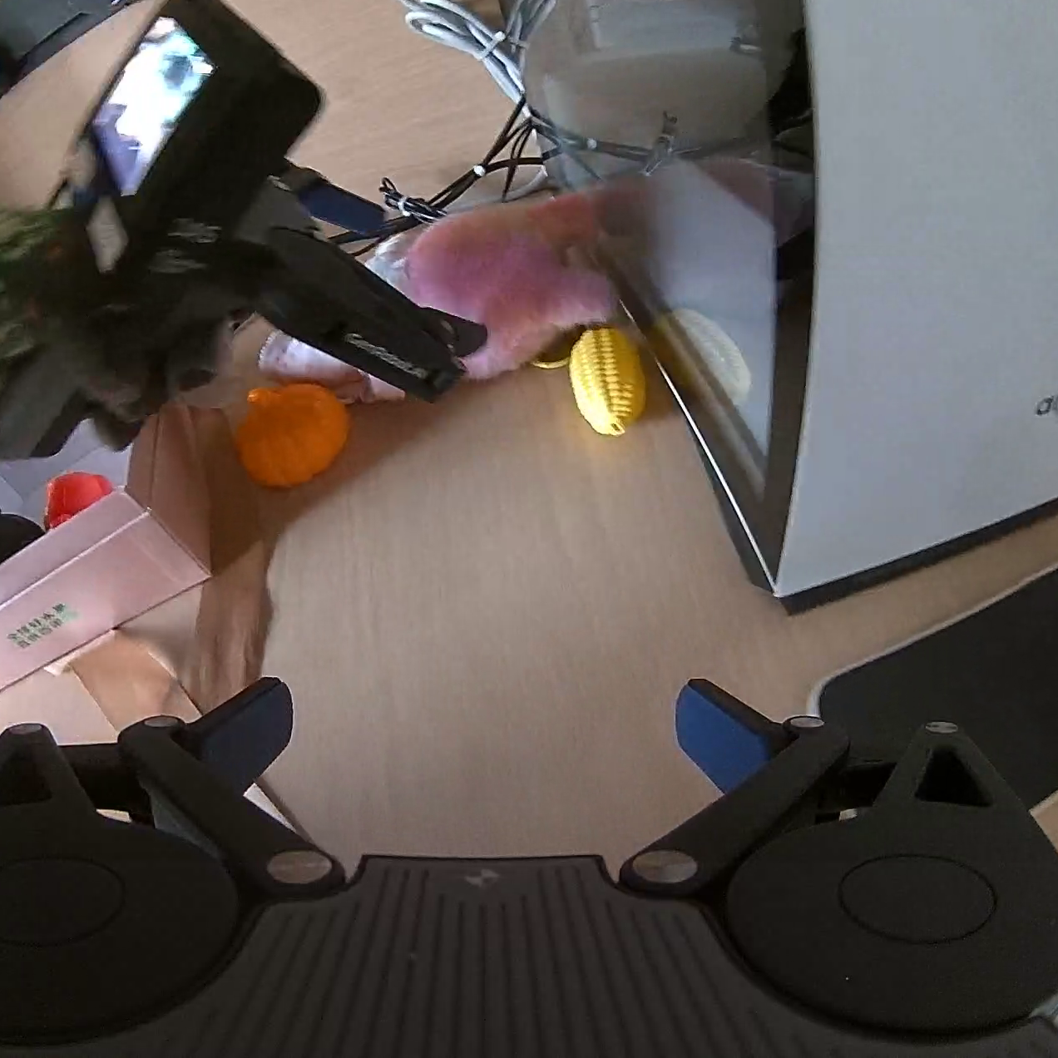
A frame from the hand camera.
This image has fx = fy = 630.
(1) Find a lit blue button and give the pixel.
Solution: I can't spot any lit blue button.
